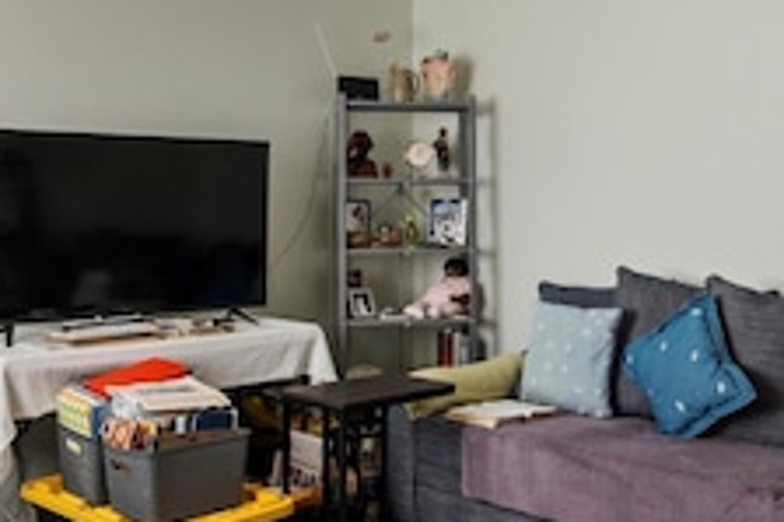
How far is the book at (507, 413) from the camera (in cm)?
353.3
